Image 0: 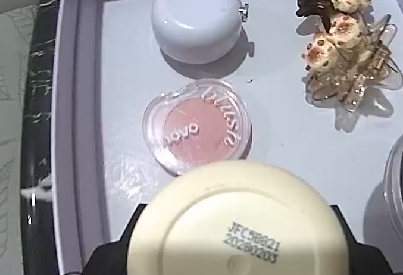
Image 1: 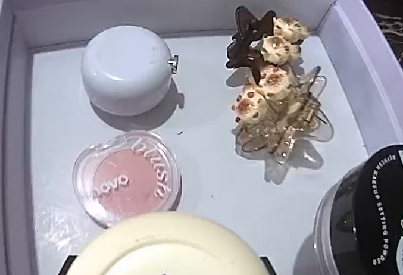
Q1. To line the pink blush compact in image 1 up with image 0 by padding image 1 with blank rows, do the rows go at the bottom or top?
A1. Bottom.

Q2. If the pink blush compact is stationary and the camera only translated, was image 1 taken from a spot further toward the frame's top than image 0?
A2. Yes.

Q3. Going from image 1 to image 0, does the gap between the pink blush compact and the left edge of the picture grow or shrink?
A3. Grow.

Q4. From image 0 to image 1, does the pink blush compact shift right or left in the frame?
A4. Left.

